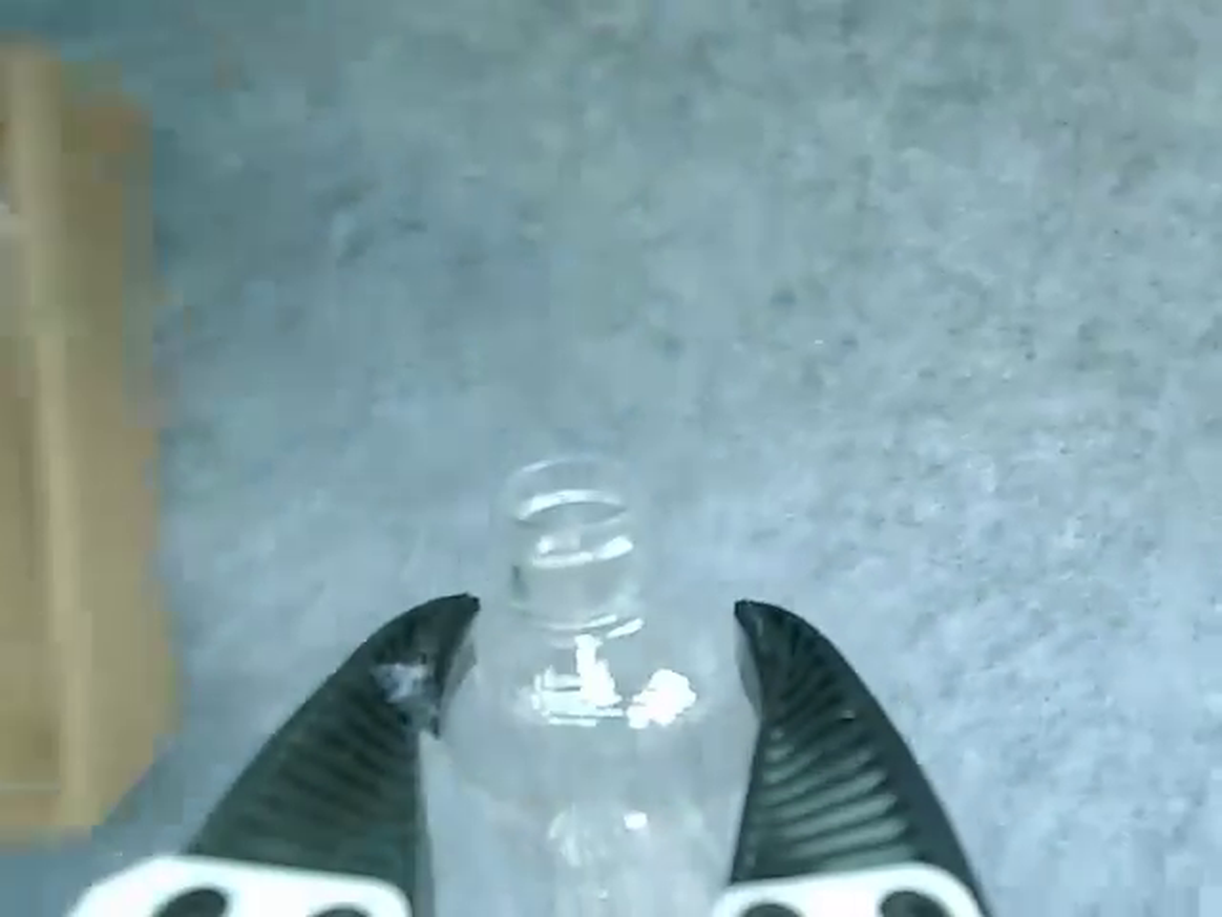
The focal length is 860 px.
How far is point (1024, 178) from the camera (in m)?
0.202
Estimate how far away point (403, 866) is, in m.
0.082
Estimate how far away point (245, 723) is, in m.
0.211
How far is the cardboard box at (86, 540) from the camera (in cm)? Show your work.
Actual span: about 14.3 cm
Endpoints: (86, 88), (86, 828)
Apparent span = 828 - 88 = 740 px
Distance = focal length * actual span / apparent span = 860 * 14.3 / 740 = 16.6 cm
